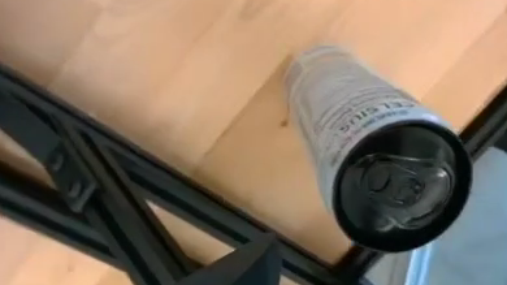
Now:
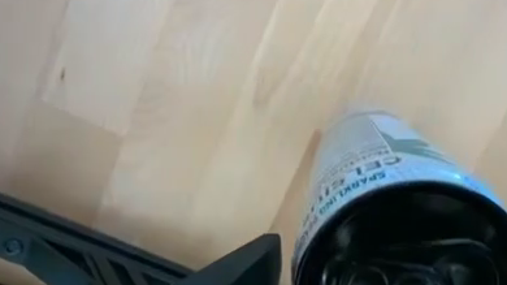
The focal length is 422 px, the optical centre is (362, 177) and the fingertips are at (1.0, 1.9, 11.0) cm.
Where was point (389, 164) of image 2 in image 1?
[408, 106]
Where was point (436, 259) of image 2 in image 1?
[419, 169]
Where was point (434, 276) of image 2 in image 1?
[417, 179]
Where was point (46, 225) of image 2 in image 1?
[3, 77]
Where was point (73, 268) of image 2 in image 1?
[40, 124]
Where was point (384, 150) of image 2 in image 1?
[396, 94]
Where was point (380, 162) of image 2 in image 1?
[400, 103]
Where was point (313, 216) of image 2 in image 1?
[356, 127]
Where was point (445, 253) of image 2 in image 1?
[425, 167]
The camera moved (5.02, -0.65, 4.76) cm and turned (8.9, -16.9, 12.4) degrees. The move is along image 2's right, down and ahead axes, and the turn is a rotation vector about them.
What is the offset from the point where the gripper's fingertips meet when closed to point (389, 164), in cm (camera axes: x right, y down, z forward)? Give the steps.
In image 1: (408, 106)
Lens distortion: small
With the camera's turn undone = (408, 106) rotated by (-8.9, 16.9, -12.4) degrees = (529, 147)
Disparity in x = 529 − 389 = 140 px
Pixels from centre = 529 − 362 = 167 px
Depth = (focal length × move right − pixels from centre × move ahead) / disparity = (422 × 5.02 − 167 × 4.76) / 140 = (2118.44 − 794.92) / 140 = 1323.52 / 140 = 9.5 cm
Right of the camera = (x − centre x) × depth / focal length = (389 − 362) × 9.5 / 422 = 0.6 cm
Down from the camera = (y − centre y) × depth / focal length = (164 − 177) × 9.5 / 422 = -0.3 cm
From the fingertips = (right, down, depth) − fingertips = (0.6, -0.3, 9.5) − (1.0, 1.9, 11.0) = (-0.4, -2.2, -1.5) cm
Would closing now pinch that exact spot? no
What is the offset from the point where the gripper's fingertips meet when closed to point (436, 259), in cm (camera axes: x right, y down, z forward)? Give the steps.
In image 1: (419, 169)
Lens distortion: small
With the camera's turn undone = (419, 169) rotated by (-8.9, 16.9, -12.4) degrees = (559, 209)
Disparity in x = 559 − 436 = 123 px
Pixels from centre = 559 − 362 = 197 px
Depth = (focal length × move right − pixels from centre × move ahead) / disparity = (422 × 5.02 − 197 × 4.76) / 123 = (2118.44 − 937.72) / 123 = 1180.72 / 123 = 9.6 cm
Right of the camera = (x − centre x) × depth / focal length = (436 − 362) × 9.6 / 422 = 1.7 cm
Down from the camera = (y − centre y) × depth / focal length = (259 − 177) × 9.6 / 422 = 1.9 cm
From the fingertips = (right, down, depth) − fingertips = (1.7, 1.9, 9.6) − (1.0, 1.9, 11.0) = (0.7, 0.0, -1.4) cm
Would closing now pinch that exact spot? yes
